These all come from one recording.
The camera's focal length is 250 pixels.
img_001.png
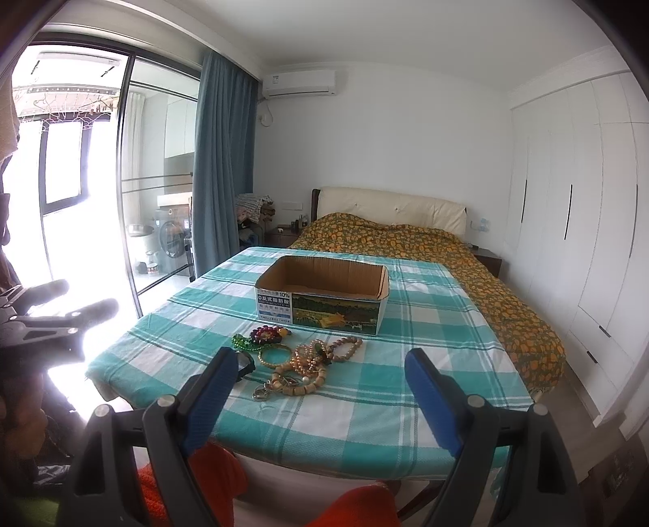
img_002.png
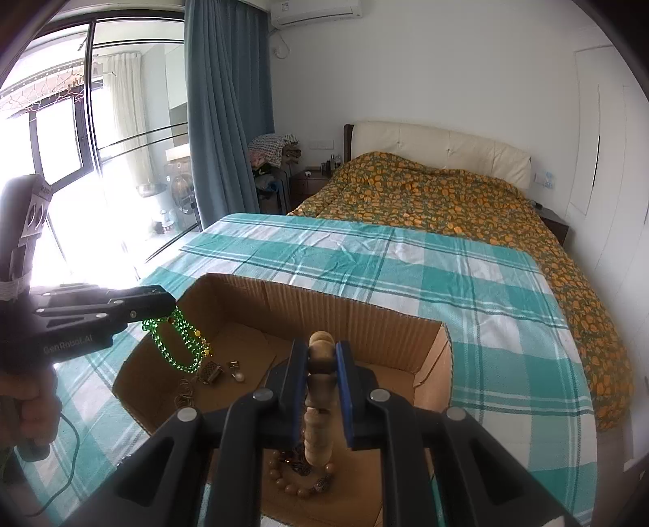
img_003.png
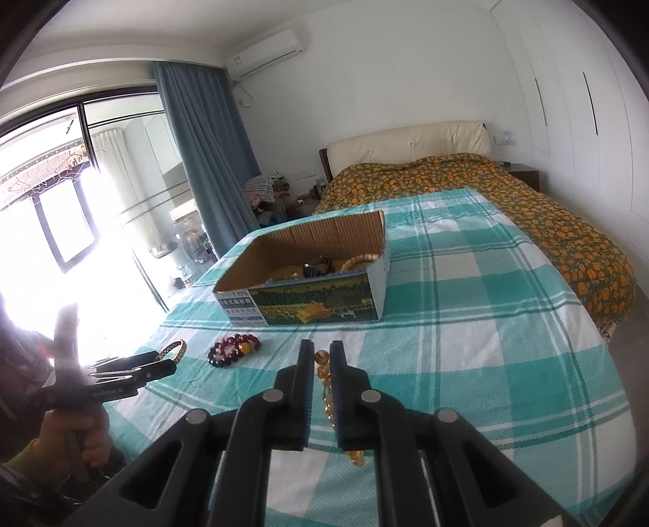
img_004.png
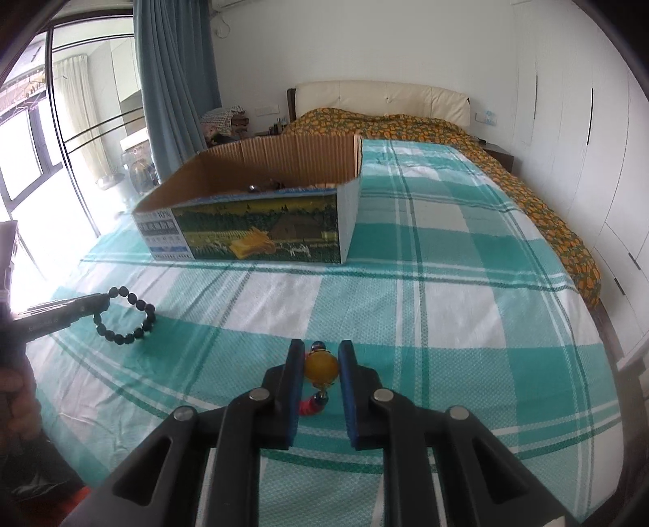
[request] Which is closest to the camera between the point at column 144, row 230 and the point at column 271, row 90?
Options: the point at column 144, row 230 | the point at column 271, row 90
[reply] the point at column 144, row 230
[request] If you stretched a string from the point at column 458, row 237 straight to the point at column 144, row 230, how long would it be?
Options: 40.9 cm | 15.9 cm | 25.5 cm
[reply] 40.9 cm
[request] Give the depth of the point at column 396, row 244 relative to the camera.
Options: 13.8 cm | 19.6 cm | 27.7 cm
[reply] 27.7 cm
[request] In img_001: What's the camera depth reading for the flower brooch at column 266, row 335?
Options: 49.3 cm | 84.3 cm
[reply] 49.3 cm
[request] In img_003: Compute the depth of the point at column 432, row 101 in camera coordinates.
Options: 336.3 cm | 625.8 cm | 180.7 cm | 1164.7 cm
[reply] 180.7 cm
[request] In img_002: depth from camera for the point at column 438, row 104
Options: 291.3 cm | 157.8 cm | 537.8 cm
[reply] 157.8 cm
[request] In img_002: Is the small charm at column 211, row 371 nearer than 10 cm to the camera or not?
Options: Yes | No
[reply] No
